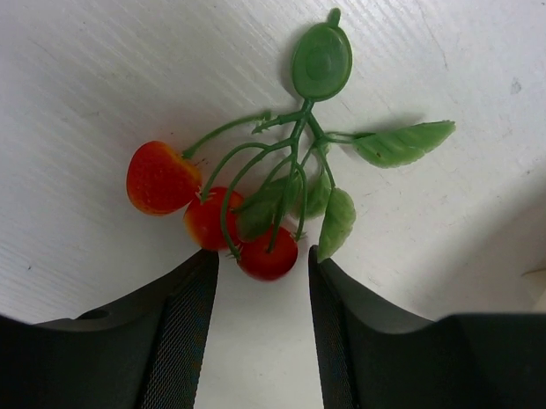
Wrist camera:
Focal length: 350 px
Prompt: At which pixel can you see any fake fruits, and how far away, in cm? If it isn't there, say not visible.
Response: <251, 208>, 13 cm

